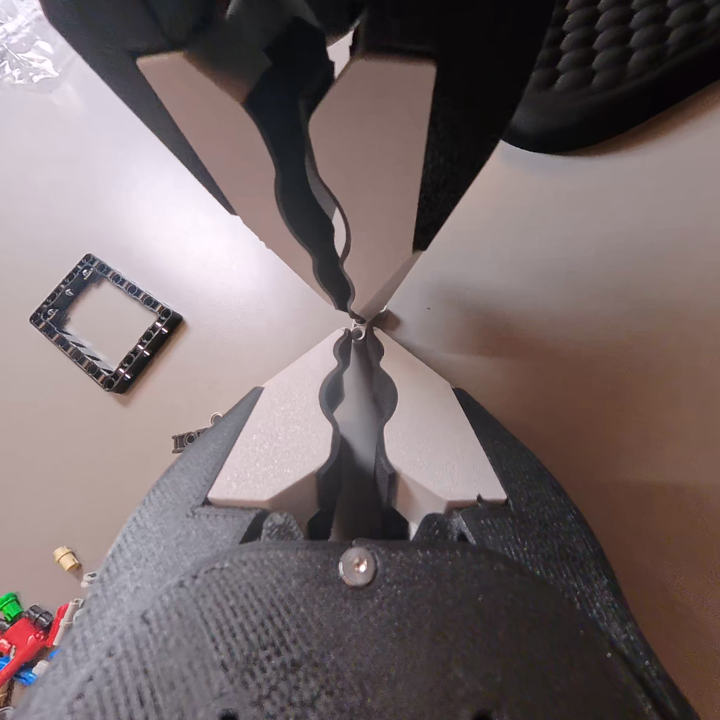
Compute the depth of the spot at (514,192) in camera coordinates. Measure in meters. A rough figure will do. 0.17 meters
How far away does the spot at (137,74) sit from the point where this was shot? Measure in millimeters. 65 millimeters
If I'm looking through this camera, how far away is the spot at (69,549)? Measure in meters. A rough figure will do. 0.15 meters
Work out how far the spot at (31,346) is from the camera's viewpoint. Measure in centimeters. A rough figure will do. 19 centimeters
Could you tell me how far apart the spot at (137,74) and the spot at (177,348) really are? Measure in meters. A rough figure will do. 0.14 meters
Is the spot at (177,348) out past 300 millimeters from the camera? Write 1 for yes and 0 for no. 0
